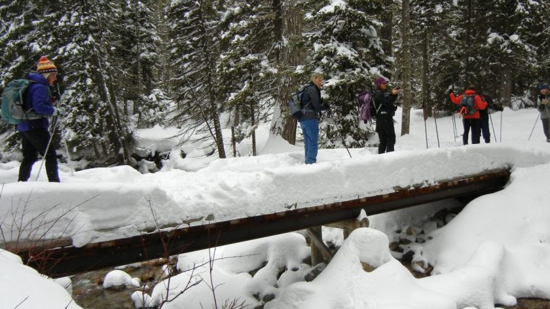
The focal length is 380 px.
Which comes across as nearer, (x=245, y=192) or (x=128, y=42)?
(x=245, y=192)

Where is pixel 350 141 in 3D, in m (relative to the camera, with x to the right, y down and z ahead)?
(2.37, -0.42, 11.92)

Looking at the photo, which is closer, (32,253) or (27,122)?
(32,253)

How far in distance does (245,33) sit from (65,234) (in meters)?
11.3

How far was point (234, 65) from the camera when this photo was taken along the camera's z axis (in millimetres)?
13847

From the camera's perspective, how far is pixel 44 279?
3.00m

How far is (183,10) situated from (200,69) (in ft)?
8.29

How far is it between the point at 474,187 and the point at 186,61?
44.9 ft

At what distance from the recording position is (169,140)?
2170cm

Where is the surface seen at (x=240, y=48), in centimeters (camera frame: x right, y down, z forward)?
(-124, -388, 1421)

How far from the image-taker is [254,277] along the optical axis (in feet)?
26.2

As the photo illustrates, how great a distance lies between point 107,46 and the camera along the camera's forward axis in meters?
17.6

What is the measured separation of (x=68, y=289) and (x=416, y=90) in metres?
20.4

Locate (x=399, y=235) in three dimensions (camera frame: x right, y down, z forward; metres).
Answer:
(3.02, 1.96, 9.14)

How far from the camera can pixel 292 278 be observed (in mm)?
7954

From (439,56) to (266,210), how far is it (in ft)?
61.8

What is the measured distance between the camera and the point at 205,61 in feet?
49.3

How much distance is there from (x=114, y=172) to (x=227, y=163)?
2.24 meters

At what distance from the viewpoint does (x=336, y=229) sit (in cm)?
1009

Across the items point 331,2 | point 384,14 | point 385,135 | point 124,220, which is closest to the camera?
point 124,220

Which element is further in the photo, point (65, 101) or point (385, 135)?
point (65, 101)

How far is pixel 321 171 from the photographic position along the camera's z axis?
640 cm

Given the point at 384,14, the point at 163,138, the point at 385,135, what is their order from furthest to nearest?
1. the point at 163,138
2. the point at 384,14
3. the point at 385,135
